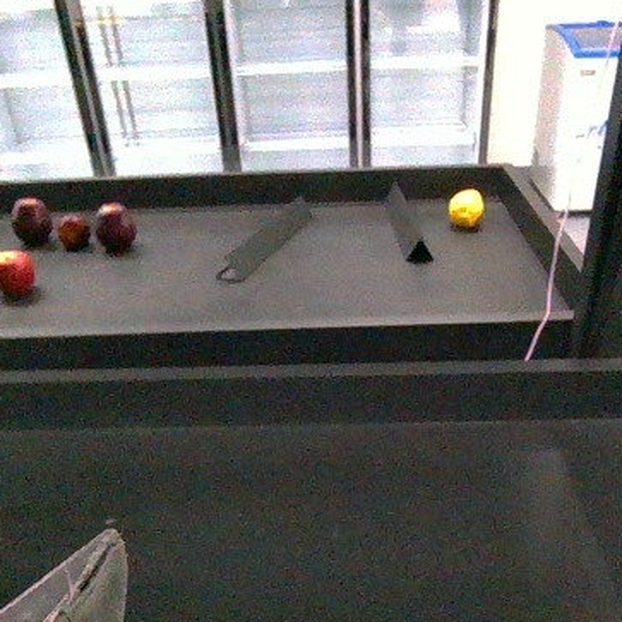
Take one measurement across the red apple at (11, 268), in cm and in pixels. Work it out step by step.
Actual size ≈ 7.6 cm
Endpoints: (11, 251), (11, 297)
Apparent size = 297 - 251 = 46 px
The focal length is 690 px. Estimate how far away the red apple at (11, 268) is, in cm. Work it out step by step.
Depth = focal length · actual size / apparent size = 690 · 7.6 / 46 = 114.0 cm
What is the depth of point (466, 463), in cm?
75.7
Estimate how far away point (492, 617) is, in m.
0.577
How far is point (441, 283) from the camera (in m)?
1.108
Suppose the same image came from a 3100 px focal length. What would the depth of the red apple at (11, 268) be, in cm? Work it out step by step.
Depth = focal length · actual size / apparent size = 3100 · 7.6 / 46 = 512.2 cm
